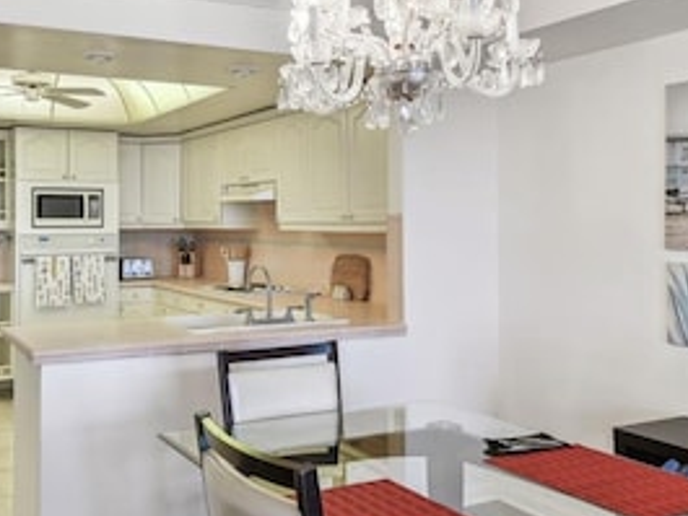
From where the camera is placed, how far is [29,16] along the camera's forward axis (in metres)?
2.74

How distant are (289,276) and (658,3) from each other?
360 cm

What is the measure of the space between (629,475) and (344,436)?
0.84 metres

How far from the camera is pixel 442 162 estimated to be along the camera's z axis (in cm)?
401

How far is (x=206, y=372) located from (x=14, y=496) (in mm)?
1222

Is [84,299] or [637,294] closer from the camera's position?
[637,294]

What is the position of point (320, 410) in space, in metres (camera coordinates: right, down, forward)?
(-0.10, 0.54, 2.85)

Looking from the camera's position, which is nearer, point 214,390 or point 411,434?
point 411,434

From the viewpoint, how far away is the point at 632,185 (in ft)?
11.3

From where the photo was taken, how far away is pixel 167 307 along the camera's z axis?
21.2 feet

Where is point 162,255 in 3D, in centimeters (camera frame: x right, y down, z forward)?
(-175, -3, 726)

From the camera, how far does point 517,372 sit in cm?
408

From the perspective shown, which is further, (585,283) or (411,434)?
(585,283)

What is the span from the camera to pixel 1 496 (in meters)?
4.00

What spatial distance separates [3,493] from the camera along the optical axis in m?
4.03

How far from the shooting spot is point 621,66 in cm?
347

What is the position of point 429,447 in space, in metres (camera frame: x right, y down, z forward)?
(0.25, 0.58, 2.51)

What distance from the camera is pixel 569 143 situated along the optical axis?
3730 millimetres

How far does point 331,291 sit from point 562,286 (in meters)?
1.90

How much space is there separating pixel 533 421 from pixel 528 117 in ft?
4.90

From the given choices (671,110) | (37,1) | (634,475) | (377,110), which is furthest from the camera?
(671,110)

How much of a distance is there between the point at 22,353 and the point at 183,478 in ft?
2.95

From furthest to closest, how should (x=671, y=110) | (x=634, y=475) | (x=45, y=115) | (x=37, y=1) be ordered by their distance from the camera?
(x=45, y=115) → (x=671, y=110) → (x=37, y=1) → (x=634, y=475)
